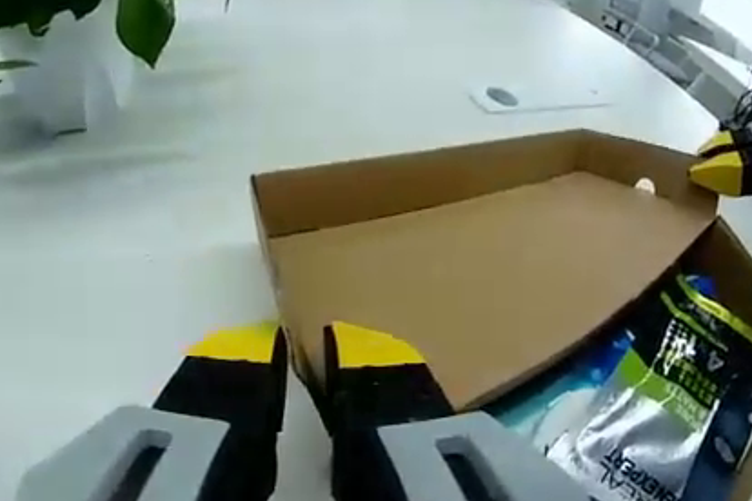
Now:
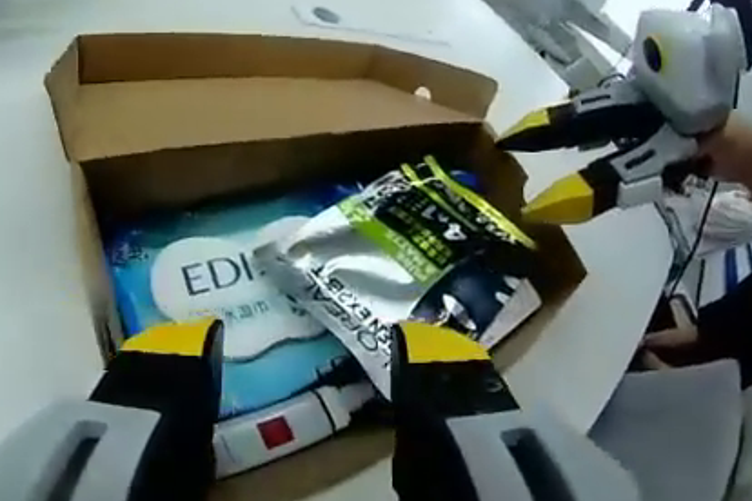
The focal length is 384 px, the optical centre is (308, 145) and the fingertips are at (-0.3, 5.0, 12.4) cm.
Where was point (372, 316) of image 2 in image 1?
[659, 486]
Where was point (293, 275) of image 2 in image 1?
[589, 468]
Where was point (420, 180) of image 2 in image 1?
[677, 307]
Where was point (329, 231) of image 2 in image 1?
[614, 403]
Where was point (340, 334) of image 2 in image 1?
out of view
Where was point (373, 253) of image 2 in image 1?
[656, 415]
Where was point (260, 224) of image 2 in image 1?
[545, 410]
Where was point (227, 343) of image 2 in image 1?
out of view
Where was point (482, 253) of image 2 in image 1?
[737, 375]
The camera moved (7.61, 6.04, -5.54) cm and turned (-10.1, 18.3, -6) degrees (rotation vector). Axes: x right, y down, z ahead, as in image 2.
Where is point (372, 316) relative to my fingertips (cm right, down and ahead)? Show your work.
Match in image 1: (659, 486)
Lens distortion: too large to triangulate
Depth: about 17.5 cm
Right of the camera: about 3.2 cm
Down from the camera: about 8.5 cm
From the fingertips = (right, down, depth) - fingertips = (3.2, 8.5, 17.5) - (-0.3, 5.0, 12.4) = (3.5, 3.5, 5.1) cm
Is that point where the fingertips would close? no
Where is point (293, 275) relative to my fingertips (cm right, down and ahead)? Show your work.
Match in image 1: (589, 468)
Lens distortion: too large to triangulate
Depth: about 19.3 cm
Right of the camera: about -0.8 cm
Down from the camera: about 6.8 cm
From the fingertips = (right, down, depth) - fingertips = (-0.8, 6.8, 19.3) - (-0.3, 5.0, 12.4) = (-0.5, 1.8, 6.9) cm
Is that point where the fingertips would close? no
